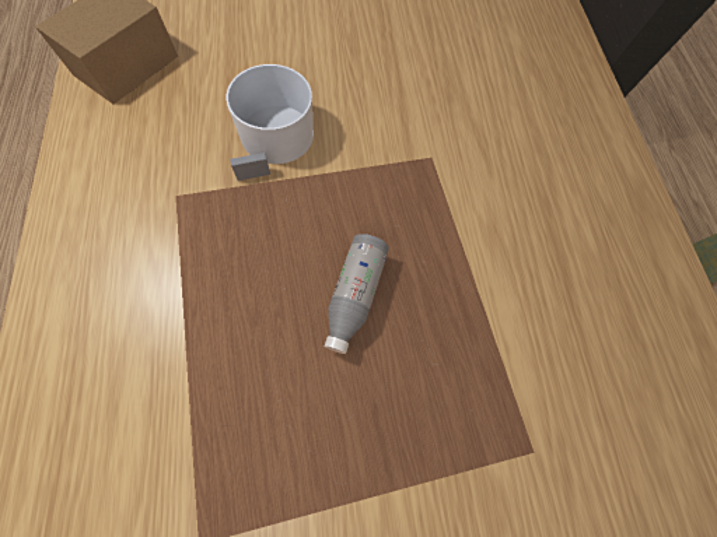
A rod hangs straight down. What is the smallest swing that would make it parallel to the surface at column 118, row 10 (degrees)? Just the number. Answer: 90
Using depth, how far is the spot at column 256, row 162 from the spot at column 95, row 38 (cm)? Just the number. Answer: 30.8
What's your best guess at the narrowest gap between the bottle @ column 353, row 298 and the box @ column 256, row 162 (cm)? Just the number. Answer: 18.3
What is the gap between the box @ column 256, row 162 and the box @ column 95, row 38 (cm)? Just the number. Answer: 25.6
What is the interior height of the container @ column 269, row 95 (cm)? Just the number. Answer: 8.1
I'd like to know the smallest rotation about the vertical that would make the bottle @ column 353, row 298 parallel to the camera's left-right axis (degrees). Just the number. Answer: 72
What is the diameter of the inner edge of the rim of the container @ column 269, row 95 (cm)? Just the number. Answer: 12.1
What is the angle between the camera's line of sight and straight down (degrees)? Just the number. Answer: 21
